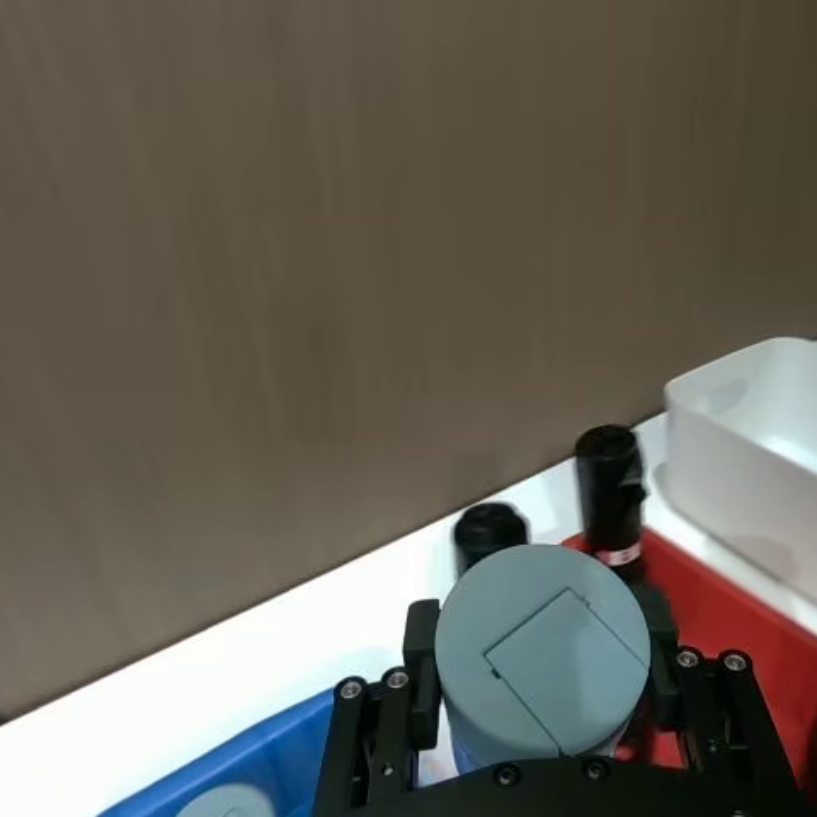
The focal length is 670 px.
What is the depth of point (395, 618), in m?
0.51
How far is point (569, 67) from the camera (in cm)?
51.0
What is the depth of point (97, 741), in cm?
42.0
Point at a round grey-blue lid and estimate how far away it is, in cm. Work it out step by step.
Pixel: (543, 642)
Edges: (438, 661), (650, 640)
Size in the image = sqrt((650 - 438)^2 + (661 - 640)^2) = 213 px
Physical size: about 5.0 cm
Distance = focal length * physical size / size in the image = 670 * 5.0 / 213 = 15.7 cm
